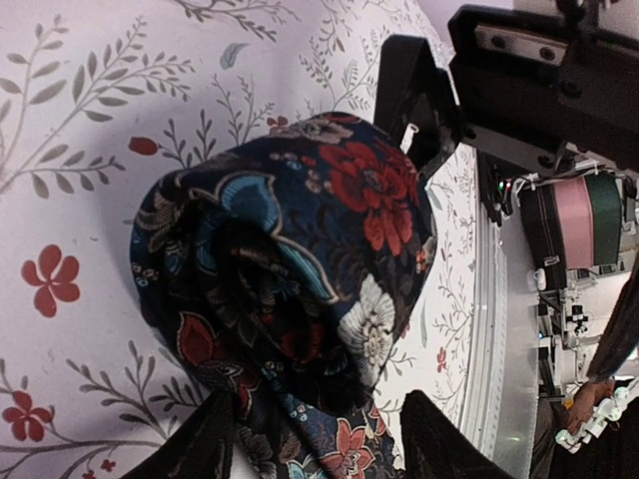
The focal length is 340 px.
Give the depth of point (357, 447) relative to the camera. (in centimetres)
Roughly 12.2 centimetres
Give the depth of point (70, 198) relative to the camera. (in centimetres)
Roughly 7.4 centimetres
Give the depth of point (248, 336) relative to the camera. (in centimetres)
Roughly 8.5 centimetres
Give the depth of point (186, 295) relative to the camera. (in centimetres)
Roughly 8.5 centimetres
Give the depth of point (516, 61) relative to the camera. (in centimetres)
Roughly 10.3 centimetres
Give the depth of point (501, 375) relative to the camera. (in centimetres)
Roughly 33.7 centimetres
